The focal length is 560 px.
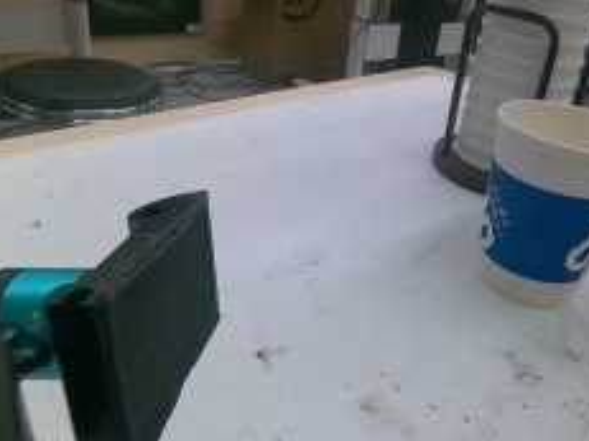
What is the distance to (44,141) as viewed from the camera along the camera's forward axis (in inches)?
16.33

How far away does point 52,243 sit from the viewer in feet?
1.003

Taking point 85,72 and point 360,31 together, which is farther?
point 360,31

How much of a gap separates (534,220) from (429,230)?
9.3cm

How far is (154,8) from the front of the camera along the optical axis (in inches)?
108.59

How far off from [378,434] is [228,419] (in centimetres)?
5.7

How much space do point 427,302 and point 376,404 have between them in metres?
0.077

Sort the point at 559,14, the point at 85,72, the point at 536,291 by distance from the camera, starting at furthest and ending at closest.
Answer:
1. the point at 85,72
2. the point at 559,14
3. the point at 536,291

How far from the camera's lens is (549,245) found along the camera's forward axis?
10.19 inches

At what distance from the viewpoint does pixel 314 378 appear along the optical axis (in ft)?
0.757

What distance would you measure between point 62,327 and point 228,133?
0.393 meters

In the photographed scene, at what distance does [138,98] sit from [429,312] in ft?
3.413

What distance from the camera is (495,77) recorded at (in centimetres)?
37.7

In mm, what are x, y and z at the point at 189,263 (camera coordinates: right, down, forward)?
(-17, 7, 93)

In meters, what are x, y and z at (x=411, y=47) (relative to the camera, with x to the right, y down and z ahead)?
(0.329, -0.485, 1.516)

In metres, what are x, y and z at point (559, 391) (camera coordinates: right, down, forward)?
(0.116, 0.075, 0.229)

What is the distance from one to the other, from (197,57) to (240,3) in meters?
0.365

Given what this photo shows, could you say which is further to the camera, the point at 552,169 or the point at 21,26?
the point at 21,26

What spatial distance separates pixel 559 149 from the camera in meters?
0.233

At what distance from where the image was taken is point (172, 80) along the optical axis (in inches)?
104.64

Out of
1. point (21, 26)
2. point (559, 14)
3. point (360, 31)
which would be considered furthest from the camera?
point (360, 31)

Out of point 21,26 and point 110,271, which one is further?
point 21,26

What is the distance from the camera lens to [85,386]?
7.3cm
